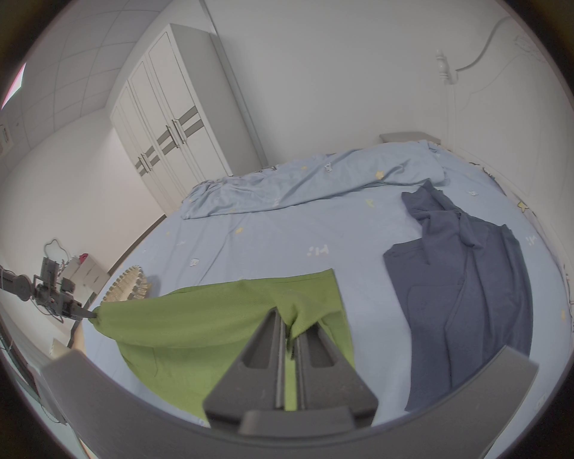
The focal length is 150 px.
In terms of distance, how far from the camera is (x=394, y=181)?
0.450m

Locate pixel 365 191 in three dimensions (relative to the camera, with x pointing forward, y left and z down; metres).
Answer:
(0.481, -0.267, -0.131)

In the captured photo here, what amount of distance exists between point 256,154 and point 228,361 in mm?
1697

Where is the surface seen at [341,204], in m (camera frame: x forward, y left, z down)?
(0.466, -0.172, -0.079)

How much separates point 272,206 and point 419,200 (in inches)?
18.85

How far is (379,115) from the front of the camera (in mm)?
986

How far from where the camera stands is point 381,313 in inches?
8.08

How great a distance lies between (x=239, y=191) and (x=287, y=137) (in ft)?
3.251

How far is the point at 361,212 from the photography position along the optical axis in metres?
0.407

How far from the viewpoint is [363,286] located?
0.831 feet

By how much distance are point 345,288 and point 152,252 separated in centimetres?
92.1

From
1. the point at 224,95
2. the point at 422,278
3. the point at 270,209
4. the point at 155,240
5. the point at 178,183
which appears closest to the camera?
the point at 422,278

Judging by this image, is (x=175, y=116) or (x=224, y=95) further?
(x=224, y=95)

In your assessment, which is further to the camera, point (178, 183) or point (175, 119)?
point (178, 183)

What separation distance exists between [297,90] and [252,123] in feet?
1.776

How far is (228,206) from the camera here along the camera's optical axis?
703 millimetres

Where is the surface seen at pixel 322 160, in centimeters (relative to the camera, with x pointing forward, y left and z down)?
(64.7, -15.7, -30.7)

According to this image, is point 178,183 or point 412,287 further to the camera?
point 178,183

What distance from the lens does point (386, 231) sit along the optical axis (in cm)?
32.8

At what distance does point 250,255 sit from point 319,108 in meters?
1.364

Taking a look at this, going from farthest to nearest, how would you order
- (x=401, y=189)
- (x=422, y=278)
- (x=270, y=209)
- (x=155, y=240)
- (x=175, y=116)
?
(x=175, y=116) > (x=155, y=240) > (x=270, y=209) > (x=401, y=189) > (x=422, y=278)

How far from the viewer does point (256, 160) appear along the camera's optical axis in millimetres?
1519

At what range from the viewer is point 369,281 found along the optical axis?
10.04 inches
